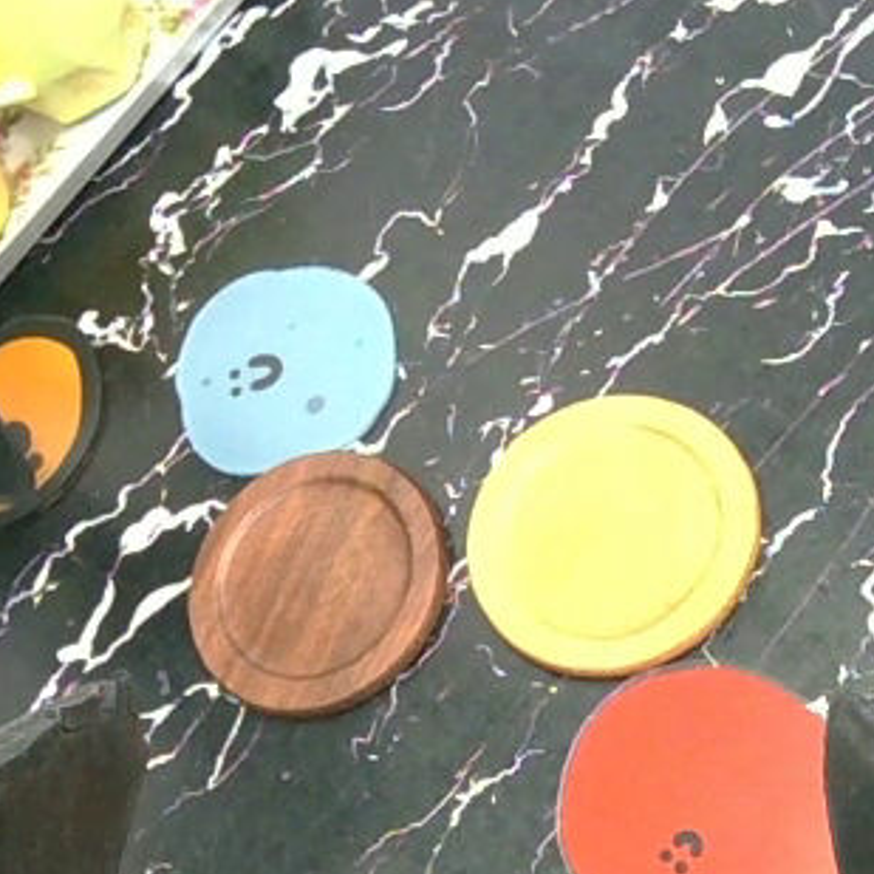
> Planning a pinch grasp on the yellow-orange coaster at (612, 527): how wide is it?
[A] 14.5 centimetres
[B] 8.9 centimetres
B
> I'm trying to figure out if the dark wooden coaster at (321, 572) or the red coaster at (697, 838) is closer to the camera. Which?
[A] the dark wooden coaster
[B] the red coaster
B
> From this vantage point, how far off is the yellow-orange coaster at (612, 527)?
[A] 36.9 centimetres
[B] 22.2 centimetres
A
